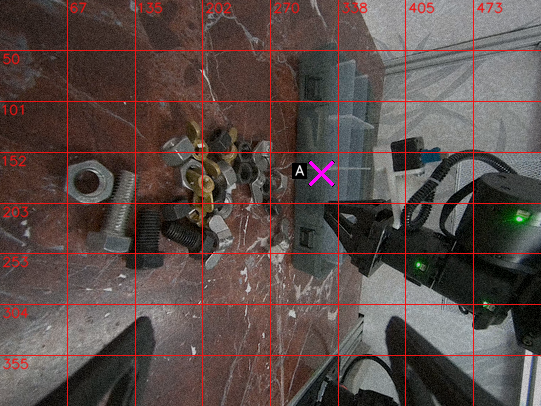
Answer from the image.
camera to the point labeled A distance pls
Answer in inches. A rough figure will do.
12 in
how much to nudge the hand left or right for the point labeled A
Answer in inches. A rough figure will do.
3 in to the right
